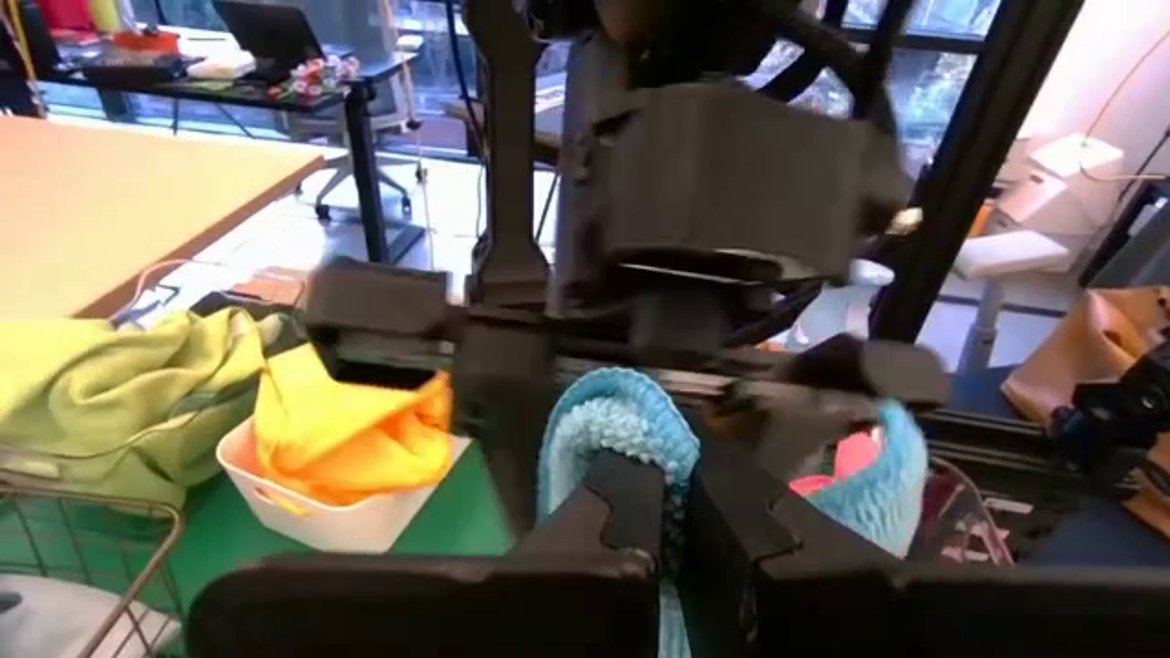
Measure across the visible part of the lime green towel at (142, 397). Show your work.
Actual size ≈ 12.8 cm
Edge pixels: (142, 329), (142, 498)
Apparent size = 498 - 329 = 169 px
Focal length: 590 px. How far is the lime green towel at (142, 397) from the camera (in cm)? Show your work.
Depth = focal length × actual size / apparent size = 590 × 12.8 / 169 = 44.7 cm
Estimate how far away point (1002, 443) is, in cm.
60.2
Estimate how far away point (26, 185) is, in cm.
91.9
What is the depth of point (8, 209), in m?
0.850
